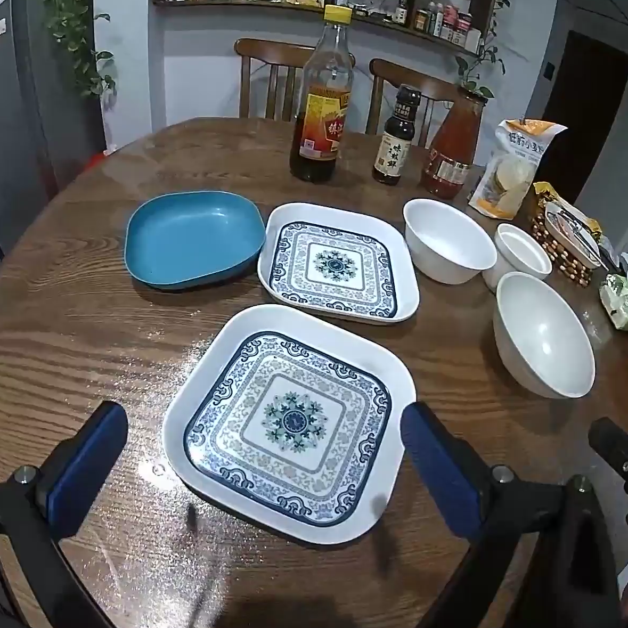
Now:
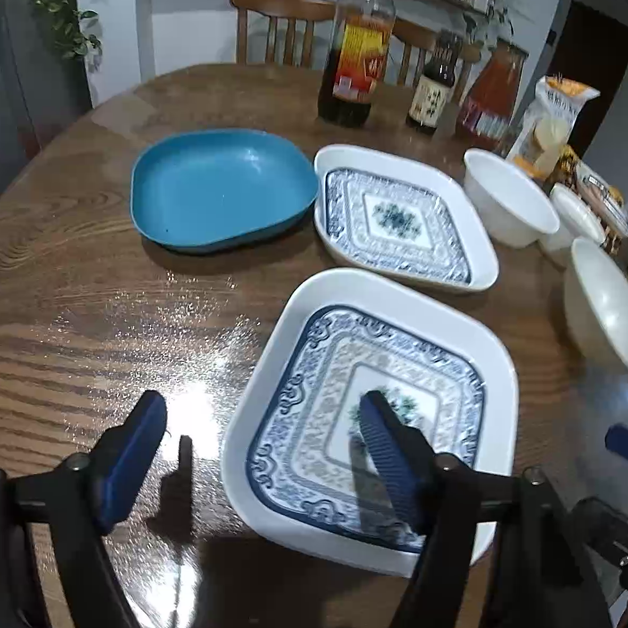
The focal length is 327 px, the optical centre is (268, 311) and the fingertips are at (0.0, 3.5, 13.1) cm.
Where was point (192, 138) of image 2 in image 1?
[175, 197]
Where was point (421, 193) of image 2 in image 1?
[365, 240]
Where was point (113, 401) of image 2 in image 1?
[101, 389]
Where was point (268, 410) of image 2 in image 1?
[204, 401]
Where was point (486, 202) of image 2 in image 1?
[418, 246]
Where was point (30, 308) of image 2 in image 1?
[46, 321]
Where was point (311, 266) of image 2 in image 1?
[252, 302]
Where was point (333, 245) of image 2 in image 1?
[270, 286]
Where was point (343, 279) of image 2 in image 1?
[270, 313]
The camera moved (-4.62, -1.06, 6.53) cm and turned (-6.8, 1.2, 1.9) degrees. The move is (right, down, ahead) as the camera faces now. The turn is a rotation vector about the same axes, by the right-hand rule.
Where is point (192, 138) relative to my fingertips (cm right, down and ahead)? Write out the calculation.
Match in image 1: (175, 197)
Lens distortion: large, but it mostly cancels out here
Corrected for the turn = (175, 197) rotated by (6.8, -1.2, -1.9) degrees = (158, 154)
Parallax in x = 158 - 192 = -34 px
Pixels from centre = 158 - 268 = -110 px
Depth = (focal length * move right - pixels from centre * move ahead) / parallax = (327 * (-4.62) - (-110) * 6.53) / (-34) = (-1510.74 - (-718.3)) / (-34) = -792.44 / (-34) = 23.3 cm
Right of the camera ~ -6.1 cm
Down from the camera ~ -14.0 cm
From the fingertips = (right, down, depth) - fingertips = (-6.1, -14.0, 23.3) - (0.0, 3.5, 13.1) = (-6.1, -17.5, 10.2) cm
If I closed now, would that point be between the fingertips? no
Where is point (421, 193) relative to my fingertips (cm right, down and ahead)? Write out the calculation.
Match in image 1: (365, 240)
Lens distortion: too large to triangulate
Depth by eye ~ 26.6 cm
Right of the camera ~ 14.2 cm
Down from the camera ~ -11.0 cm
From the fingertips = (right, down, depth) - fingertips = (14.2, -11.0, 26.6) - (0.0, 3.5, 13.1) = (14.2, -14.5, 13.5) cm
If I closed now, would that point be between the fingertips? no
